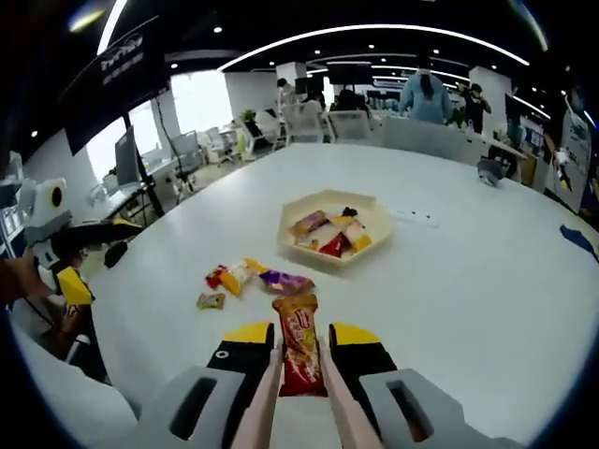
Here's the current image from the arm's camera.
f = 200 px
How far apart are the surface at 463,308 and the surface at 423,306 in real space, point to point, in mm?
67 millimetres
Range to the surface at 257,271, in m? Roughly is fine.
0.30 metres
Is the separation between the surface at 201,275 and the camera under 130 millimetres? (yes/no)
no
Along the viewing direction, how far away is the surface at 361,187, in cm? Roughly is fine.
51 centimetres
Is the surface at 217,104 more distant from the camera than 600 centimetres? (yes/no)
no
